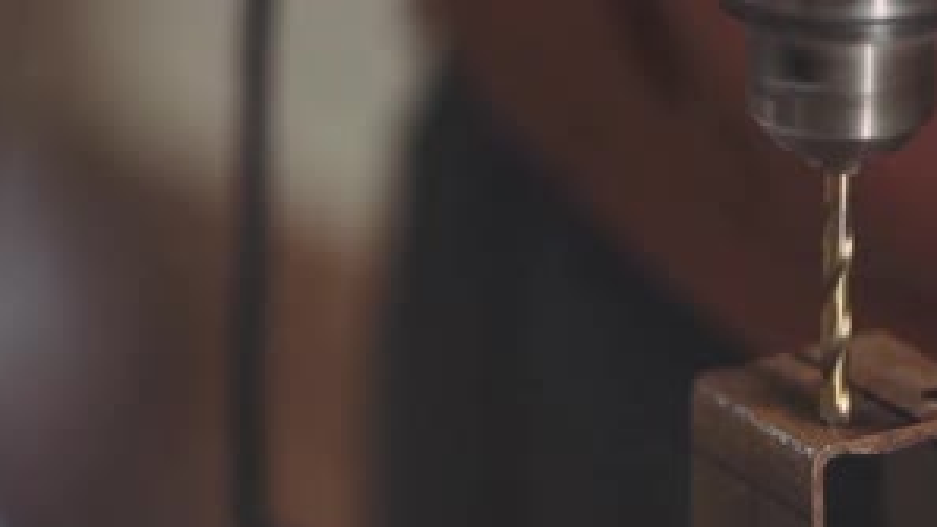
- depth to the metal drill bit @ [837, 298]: 95.1 cm.
